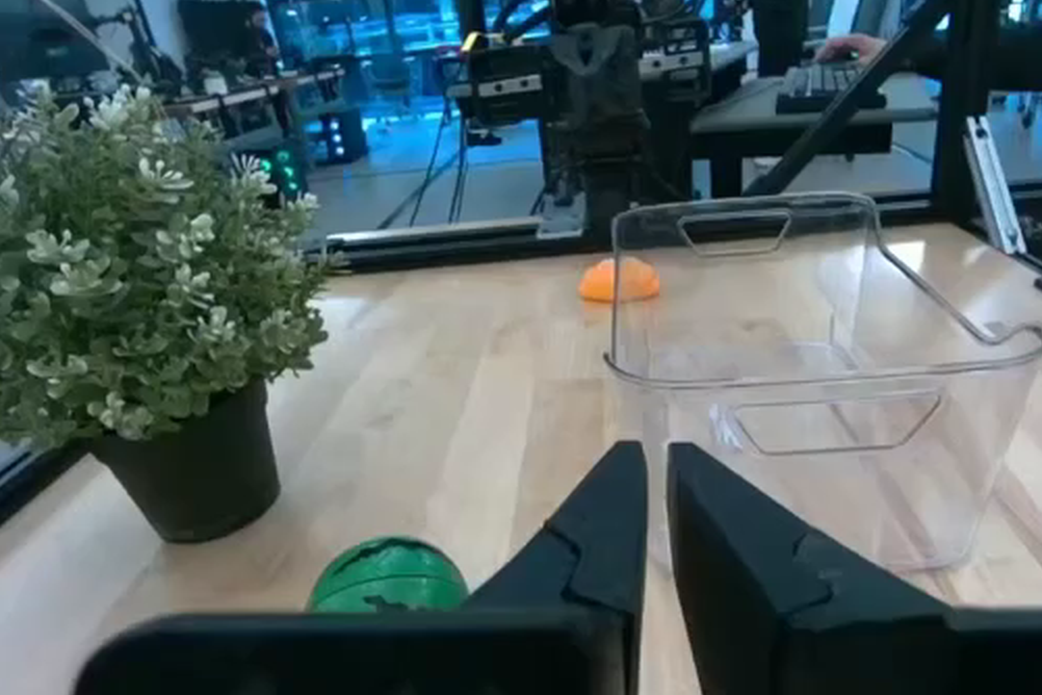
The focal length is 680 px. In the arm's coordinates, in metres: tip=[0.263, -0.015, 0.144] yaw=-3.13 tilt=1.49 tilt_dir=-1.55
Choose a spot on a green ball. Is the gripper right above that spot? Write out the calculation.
Green ball: at (392, 575)
Going straight down, the gripper lands: below the picture
Gap right in the picture ≈ -0.097 m
Gap up in the picture ≈ 0.101 m
Picture right, in the arm's axes = (cos(yaw), sin(yaw)) = (cos(-3.13), sin(-3.13)) = (-1.000, -0.012)
Picture up, in the arm's axes = (-sin(yaw), cos(yaw)) = (0.012, -1.000)
Move = gap right × picture right + gap up × picture up = -0.097 × (-1.000, -0.012) + 0.101 × (0.012, -1.000) = (0.098, -0.100) m
Goal = tip + move = (0.263, -0.015) + (0.098, -0.100) = (0.361, -0.115) m
Length of the move = √(0.098² + (-0.100)²) = 0.140 m
Lined up (within 0.02 m)? 0.140 ≥ 0.02, so no
